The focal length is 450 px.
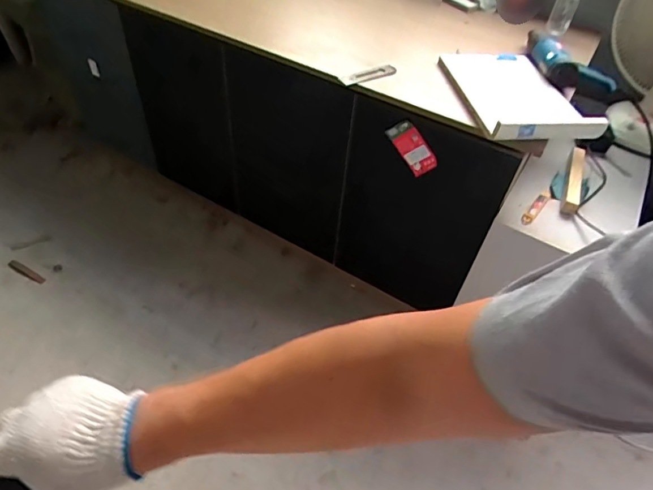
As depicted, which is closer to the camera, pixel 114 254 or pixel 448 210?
pixel 448 210

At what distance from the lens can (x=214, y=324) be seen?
1.435 meters

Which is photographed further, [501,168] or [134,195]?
[134,195]

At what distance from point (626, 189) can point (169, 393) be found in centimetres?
115.3

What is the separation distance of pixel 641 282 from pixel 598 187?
0.985m

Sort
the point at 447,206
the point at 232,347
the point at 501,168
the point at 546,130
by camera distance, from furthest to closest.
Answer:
the point at 232,347 → the point at 447,206 → the point at 501,168 → the point at 546,130

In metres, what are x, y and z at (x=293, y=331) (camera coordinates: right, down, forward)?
(-0.108, 0.287, 1.502)

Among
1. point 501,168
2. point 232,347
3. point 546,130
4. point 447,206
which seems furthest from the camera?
point 232,347

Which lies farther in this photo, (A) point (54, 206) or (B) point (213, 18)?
(A) point (54, 206)

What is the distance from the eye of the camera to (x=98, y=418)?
1.188ft

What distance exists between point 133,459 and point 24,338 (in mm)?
1296

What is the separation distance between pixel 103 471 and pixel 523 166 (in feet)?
3.312

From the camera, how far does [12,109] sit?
200.1cm

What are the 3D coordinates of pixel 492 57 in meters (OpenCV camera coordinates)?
(0.349, -0.393, 0.948)

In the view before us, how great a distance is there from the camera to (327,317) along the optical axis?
150.3 centimetres

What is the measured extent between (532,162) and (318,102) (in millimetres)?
529

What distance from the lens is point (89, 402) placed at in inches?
14.68

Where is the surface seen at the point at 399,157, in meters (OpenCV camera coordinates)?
(0.174, -0.211, 1.080)

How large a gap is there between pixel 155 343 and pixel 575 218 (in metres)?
1.184

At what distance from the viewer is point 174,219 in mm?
1577

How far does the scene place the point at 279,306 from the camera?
1496mm

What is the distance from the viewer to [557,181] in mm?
1083

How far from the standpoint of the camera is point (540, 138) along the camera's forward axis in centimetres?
84.3
